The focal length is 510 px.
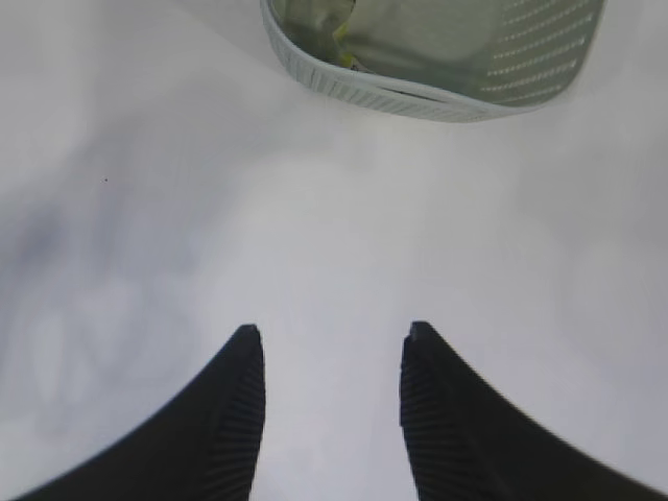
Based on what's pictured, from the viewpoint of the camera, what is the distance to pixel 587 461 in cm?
6.7

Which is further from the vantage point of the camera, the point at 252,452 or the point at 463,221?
the point at 463,221

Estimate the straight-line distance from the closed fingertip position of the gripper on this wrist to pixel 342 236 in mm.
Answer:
185

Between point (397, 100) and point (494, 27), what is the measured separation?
12.4cm

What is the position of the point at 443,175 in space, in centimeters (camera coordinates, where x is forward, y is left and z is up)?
(31.4, -6.6, 3.4)

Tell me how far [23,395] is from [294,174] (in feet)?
0.63

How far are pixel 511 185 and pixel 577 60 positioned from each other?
0.09m

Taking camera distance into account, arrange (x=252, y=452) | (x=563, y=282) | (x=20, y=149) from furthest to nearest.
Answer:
(x=563, y=282) → (x=20, y=149) → (x=252, y=452)

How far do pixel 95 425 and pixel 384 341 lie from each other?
168mm

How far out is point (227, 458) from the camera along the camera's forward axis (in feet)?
0.27

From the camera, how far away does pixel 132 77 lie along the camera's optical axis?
11.41 inches

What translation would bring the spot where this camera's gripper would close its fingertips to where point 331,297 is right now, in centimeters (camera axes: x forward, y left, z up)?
(18.2, 0.2, -1.4)

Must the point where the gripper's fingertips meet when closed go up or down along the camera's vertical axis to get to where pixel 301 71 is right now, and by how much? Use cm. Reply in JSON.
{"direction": "up", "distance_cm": 10.3}

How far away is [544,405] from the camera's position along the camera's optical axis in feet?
1.06

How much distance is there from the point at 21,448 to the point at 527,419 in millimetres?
296

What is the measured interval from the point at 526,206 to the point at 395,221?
0.280 ft

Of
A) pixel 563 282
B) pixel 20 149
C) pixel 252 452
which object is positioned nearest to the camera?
pixel 252 452

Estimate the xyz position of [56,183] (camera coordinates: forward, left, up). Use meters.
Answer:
(0.283, 0.153, 0.027)

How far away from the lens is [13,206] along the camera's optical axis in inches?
11.01

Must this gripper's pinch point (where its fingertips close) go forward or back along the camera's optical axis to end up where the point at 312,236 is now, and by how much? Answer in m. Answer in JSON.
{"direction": "forward", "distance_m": 0.181}

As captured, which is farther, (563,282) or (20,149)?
(563,282)

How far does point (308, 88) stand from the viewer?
0.976ft

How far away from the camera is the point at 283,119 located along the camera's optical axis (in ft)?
0.99

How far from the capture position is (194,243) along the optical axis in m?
0.29

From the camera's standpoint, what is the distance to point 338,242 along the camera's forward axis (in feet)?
1.00

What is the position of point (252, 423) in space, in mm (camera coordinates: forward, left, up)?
(102, 17, -38)

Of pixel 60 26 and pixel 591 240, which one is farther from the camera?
pixel 591 240
